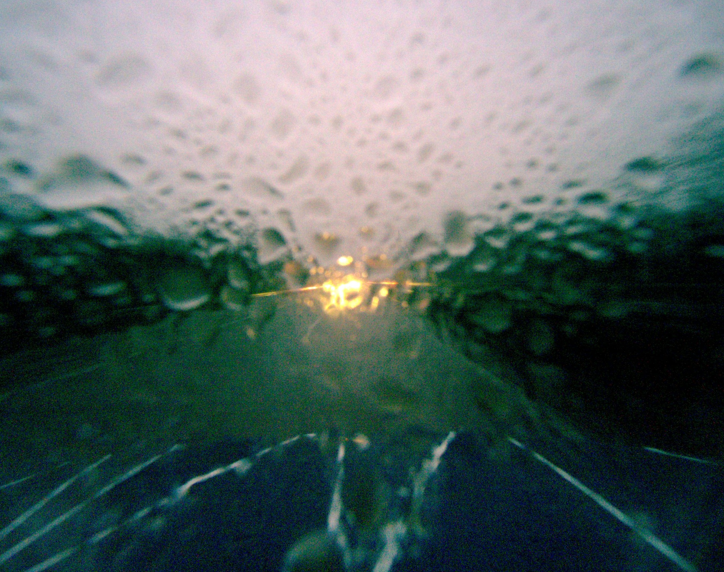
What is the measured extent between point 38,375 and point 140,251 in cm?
5284

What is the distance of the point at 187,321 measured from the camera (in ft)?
47.2

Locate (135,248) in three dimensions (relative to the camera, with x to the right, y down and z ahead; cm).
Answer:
(-3734, -619, 4725)

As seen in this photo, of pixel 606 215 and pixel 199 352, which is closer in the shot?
pixel 199 352

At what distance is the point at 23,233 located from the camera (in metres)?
21.4

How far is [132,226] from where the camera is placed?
57947mm

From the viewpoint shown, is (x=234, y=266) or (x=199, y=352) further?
(x=234, y=266)

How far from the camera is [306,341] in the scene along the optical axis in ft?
27.9

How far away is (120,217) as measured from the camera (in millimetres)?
53234

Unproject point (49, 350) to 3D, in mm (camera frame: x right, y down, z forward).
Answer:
(-9252, 1900, 8455)

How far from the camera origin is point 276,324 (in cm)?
1217

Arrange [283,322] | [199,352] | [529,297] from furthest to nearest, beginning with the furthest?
[283,322] > [199,352] > [529,297]

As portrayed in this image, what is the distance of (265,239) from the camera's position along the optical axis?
200 ft

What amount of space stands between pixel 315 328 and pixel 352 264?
6.78m

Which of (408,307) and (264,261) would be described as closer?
(408,307)

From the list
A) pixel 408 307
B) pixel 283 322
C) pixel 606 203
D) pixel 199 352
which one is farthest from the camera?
pixel 606 203

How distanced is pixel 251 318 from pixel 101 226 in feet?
127

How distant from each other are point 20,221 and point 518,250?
7344cm

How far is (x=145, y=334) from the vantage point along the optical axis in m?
10.9

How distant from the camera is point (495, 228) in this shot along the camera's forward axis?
7064 centimetres

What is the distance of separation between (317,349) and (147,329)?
10238 millimetres

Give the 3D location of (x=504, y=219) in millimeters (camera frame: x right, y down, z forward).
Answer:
(31349, -14619, 66049)

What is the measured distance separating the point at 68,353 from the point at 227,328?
4.68m
